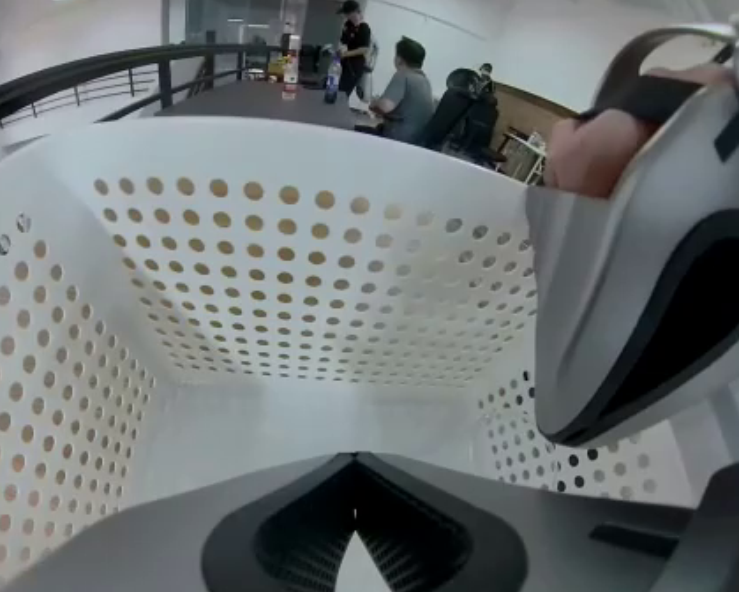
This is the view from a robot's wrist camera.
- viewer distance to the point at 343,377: 22.2 cm
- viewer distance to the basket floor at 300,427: 21.4 cm
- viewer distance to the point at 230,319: 16.1 cm
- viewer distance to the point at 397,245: 13.5 cm
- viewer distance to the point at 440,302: 16.6 cm
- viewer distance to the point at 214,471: 17.2 cm
